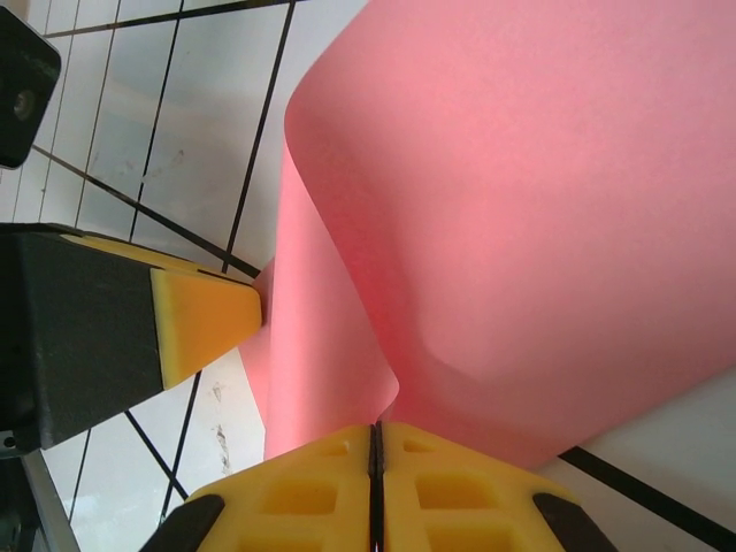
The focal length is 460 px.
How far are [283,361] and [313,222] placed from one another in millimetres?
43

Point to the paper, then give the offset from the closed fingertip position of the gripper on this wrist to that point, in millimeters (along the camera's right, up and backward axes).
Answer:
[516, 207], offset (32, 51, -9)

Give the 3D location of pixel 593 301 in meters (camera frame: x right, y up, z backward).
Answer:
(0.045, -0.004, -0.090)

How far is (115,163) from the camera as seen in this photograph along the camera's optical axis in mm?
273

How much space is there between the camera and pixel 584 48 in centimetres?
9.5

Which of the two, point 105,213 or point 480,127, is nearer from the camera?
point 480,127

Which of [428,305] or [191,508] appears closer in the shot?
[191,508]

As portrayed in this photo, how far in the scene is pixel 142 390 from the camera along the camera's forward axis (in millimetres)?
129

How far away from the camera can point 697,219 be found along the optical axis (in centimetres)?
7.9

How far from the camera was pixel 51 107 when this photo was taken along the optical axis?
1.271 ft

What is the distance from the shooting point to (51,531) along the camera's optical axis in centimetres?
29.3

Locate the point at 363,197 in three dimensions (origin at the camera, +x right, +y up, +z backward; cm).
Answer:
(-0.1, 2.5, -13.4)

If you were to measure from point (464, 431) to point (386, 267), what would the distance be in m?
0.047

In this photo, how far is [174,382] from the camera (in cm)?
13.1

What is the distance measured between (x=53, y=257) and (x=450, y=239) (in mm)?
104

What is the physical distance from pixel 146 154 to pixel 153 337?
153 mm

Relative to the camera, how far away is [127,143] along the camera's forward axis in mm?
263
